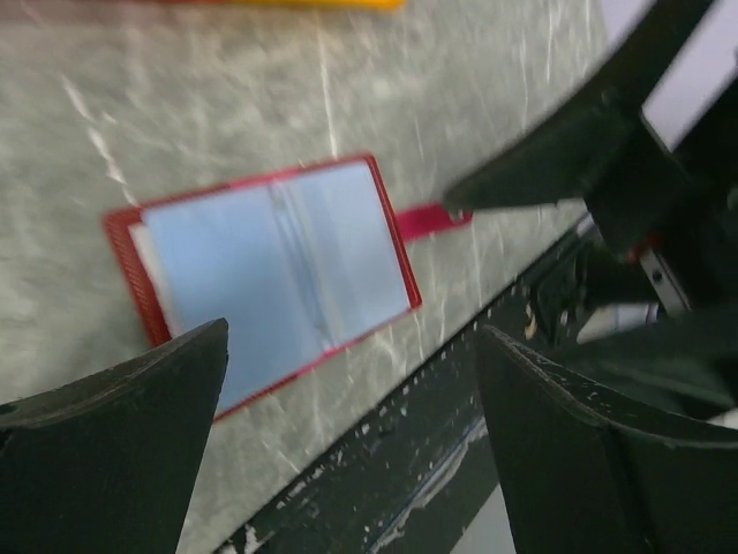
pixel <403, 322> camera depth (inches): 11.6
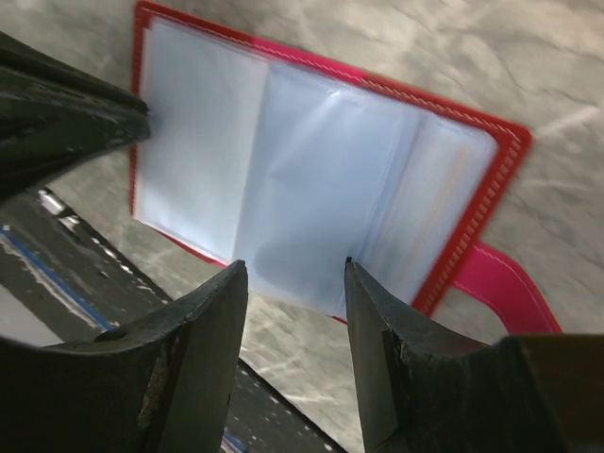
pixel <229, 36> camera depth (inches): 5.6
